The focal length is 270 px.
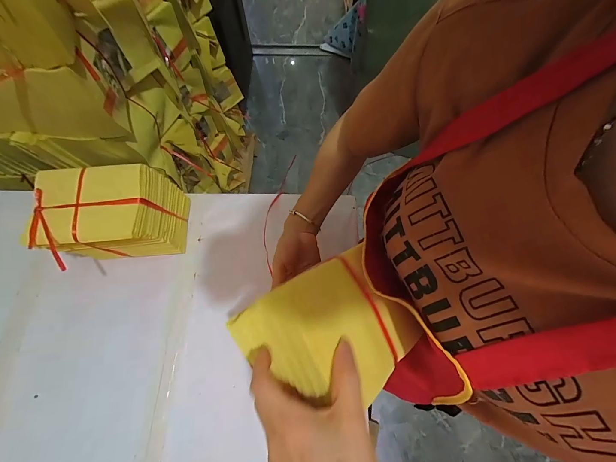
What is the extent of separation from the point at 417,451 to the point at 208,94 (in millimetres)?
1628

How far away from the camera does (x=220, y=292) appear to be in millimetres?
476

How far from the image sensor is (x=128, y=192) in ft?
1.305

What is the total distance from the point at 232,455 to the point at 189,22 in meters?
1.153

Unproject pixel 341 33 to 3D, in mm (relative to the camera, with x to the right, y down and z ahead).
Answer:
(245, -1431, 1968)

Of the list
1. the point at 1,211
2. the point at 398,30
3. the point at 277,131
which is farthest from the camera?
the point at 277,131

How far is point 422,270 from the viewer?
216 mm

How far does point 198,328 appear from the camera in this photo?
1.503ft

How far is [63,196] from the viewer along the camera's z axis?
396mm

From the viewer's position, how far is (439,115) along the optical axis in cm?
20.4

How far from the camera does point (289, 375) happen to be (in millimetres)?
246

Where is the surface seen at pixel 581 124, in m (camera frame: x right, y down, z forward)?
(0.131, -0.051, 0.130)

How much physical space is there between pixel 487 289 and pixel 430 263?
40 millimetres

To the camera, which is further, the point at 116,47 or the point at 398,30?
the point at 398,30

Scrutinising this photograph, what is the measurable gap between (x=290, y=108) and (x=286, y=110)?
35 mm

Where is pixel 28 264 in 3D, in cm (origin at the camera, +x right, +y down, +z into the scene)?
(-50.6, 6.1, 49.0)

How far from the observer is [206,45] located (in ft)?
3.149

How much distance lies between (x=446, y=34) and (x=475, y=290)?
0.172 metres

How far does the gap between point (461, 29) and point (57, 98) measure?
0.642 m

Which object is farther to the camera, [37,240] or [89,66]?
[89,66]

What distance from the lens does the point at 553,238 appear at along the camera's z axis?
0.473 feet

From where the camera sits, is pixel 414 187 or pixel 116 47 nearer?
pixel 414 187

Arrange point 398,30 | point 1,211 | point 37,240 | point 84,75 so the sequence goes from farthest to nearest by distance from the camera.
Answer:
point 398,30
point 1,211
point 84,75
point 37,240
